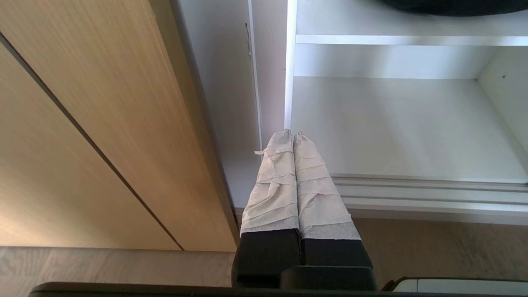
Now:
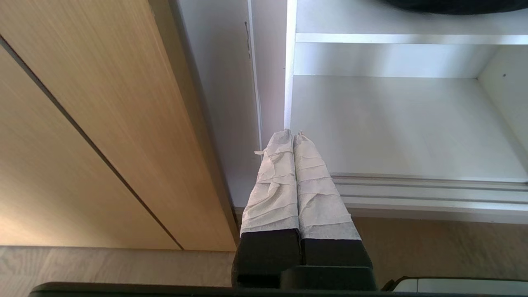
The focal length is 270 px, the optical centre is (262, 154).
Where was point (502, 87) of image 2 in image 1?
[502, 88]
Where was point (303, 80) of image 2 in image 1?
[303, 81]
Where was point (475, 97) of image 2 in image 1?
[475, 98]
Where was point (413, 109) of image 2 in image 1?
[413, 111]
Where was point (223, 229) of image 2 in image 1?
[223, 229]
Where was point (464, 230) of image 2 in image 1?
[464, 231]
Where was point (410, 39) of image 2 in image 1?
[410, 40]
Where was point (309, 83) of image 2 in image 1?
[309, 85]
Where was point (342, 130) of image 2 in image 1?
[343, 131]
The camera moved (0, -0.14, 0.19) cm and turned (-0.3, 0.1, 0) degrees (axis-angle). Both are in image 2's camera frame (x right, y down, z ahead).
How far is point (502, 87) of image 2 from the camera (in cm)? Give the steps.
Match in image 1: (502, 88)
Lens distortion: small
Without the rotation = (502, 88) rotated by (0.3, -0.1, 0) degrees = (501, 87)
Disparity in x = 501 - 502 = -1 px, too small to triangulate
Depth by eye: about 89.3 cm
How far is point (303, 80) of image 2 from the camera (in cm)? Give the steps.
Match in image 1: (303, 81)
Lens distortion: small
Without the rotation = (303, 81) rotated by (0.3, -0.1, 0) degrees = (303, 80)
Disparity in x = 303 - 303 = 0 px, too small to triangulate
Depth by eye: about 99.5 cm
